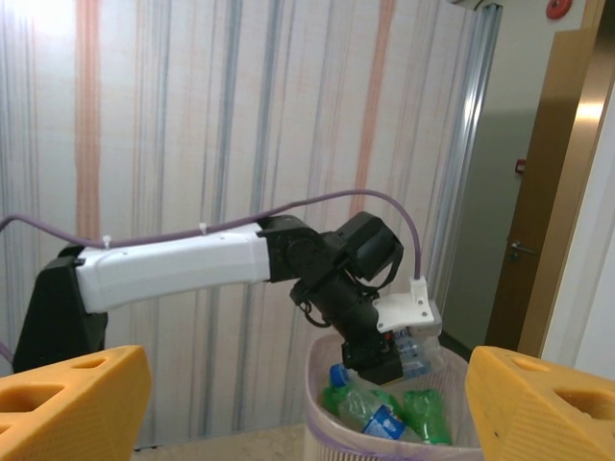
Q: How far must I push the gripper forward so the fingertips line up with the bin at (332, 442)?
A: 199 mm along the approach axis.
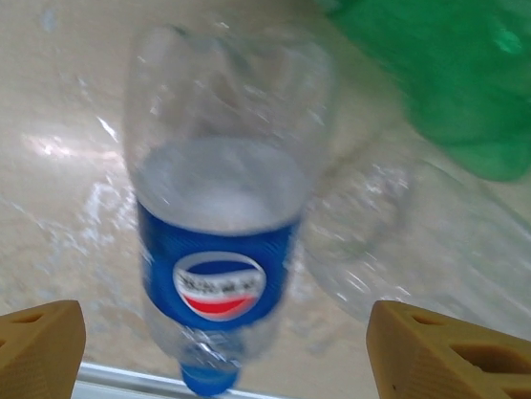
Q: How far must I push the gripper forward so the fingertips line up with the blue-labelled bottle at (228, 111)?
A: 35 mm along the approach axis.
